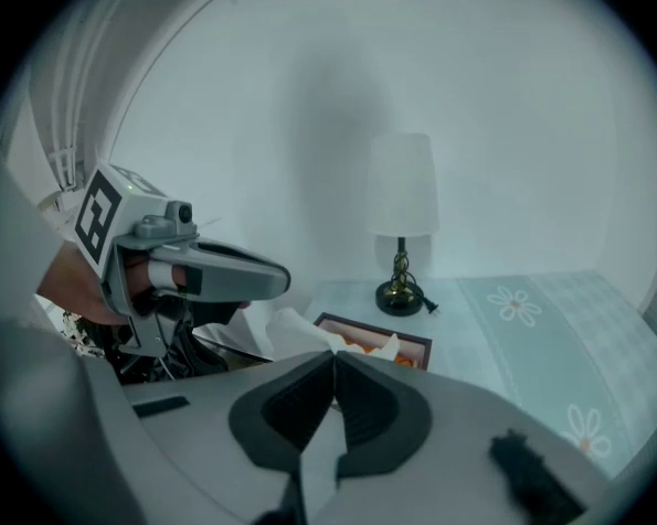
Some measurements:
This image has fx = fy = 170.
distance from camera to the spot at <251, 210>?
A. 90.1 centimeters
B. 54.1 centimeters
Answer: B
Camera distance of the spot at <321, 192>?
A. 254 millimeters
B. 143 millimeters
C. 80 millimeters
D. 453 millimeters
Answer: D
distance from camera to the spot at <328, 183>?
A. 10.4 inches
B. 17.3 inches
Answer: B
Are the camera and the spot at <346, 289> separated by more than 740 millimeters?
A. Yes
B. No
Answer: B
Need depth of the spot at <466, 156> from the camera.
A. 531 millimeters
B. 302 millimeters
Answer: B
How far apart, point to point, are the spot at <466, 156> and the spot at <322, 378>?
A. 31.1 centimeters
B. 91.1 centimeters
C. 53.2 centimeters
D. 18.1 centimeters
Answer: C
